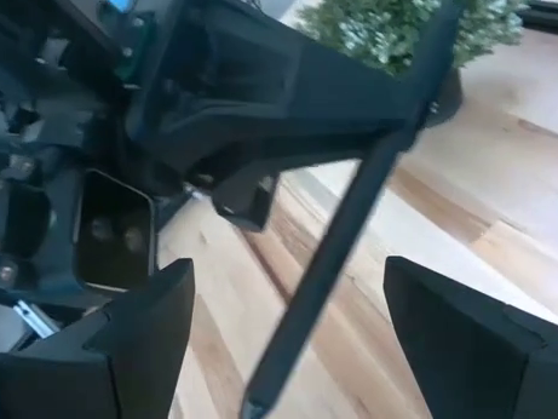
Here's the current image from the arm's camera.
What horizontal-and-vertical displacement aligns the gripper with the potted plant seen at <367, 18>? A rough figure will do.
right: 8 centimetres, up: 8 centimetres
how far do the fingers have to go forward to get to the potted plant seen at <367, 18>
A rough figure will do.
24 centimetres
